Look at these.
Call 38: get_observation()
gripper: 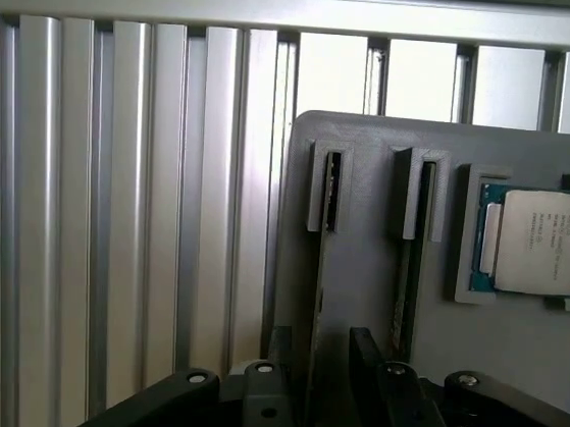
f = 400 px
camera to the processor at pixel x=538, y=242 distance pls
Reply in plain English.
The processor at pixel x=538, y=242 has a depth from the camera of 16.0 centimeters.
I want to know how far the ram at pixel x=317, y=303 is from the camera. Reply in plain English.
The distance from the camera to the ram at pixel x=317, y=303 is 14.9 centimeters.
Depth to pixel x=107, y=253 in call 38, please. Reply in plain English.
The range from the camera to pixel x=107, y=253 in call 38 is 18.4 centimeters.
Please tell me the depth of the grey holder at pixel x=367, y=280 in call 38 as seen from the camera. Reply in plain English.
The depth of the grey holder at pixel x=367, y=280 in call 38 is 17.5 centimeters.
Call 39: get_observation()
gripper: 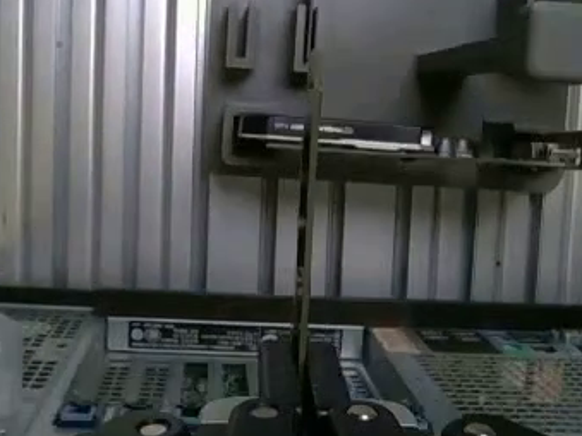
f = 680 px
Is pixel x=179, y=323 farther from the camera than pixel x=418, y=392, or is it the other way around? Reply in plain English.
Checking pixel x=179, y=323 against pixel x=418, y=392, the farther from the camera turns out to be pixel x=179, y=323.
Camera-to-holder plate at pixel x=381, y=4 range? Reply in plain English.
The holder plate at pixel x=381, y=4 appears at a camera distance of 37.3 centimeters.
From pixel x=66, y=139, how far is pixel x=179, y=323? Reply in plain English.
The Euclidean distance from pixel x=66, y=139 to pixel x=179, y=323 measures 12.1 centimeters.
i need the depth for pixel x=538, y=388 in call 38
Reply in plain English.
Looking through the camera, pixel x=538, y=388 in call 38 is about 17.7 centimeters away.
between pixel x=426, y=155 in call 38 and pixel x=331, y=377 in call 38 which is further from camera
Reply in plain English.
Depth comparison of pixel x=426, y=155 in call 38 and pixel x=331, y=377 in call 38: the farther is pixel x=331, y=377 in call 38.
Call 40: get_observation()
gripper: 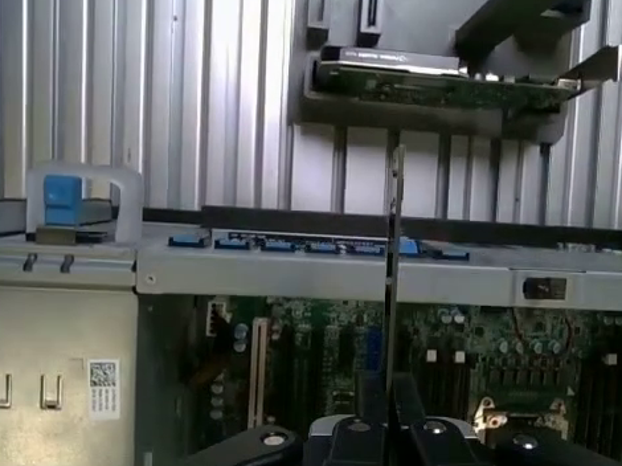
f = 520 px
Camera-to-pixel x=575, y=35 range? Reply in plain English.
The depth at pixel x=575, y=35 is 38.7 centimeters.
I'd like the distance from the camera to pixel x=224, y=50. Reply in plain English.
The camera sees pixel x=224, y=50 at a depth of 37.5 centimeters.
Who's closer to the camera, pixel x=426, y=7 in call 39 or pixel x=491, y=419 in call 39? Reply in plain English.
The nearer to the camera, of pixel x=426, y=7 in call 39 and pixel x=491, y=419 in call 39, is pixel x=491, y=419 in call 39.
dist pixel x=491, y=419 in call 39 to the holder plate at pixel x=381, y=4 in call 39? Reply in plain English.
Between pixel x=491, y=419 in call 39 and the holder plate at pixel x=381, y=4 in call 39, the distance is 30.4 centimeters.
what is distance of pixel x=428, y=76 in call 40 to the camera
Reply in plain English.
By my estimate, pixel x=428, y=76 in call 40 is 30.2 centimeters from the camera.
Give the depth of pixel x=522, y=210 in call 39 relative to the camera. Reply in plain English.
Looking through the camera, pixel x=522, y=210 in call 39 is about 41.1 centimeters away.
